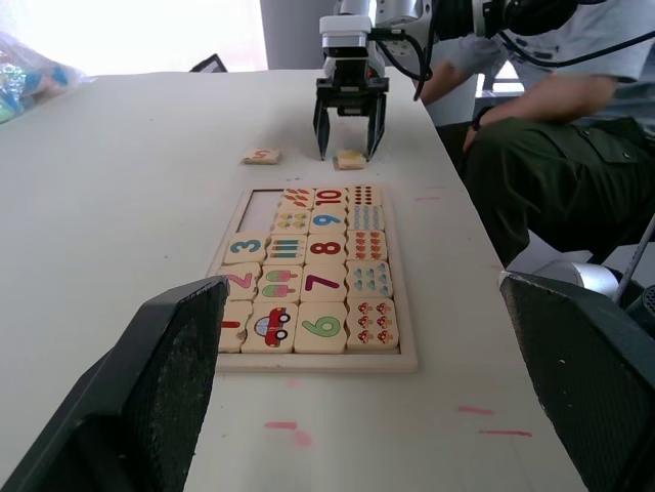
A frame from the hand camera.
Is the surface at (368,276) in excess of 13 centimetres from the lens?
Yes.

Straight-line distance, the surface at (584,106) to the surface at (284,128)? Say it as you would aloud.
Sixty-eight centimetres.

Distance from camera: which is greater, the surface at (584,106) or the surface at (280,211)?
The surface at (584,106).

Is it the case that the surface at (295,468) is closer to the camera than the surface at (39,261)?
Yes.

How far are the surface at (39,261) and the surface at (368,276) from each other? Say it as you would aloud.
Twenty-three centimetres.

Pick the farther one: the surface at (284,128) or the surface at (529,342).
The surface at (284,128).

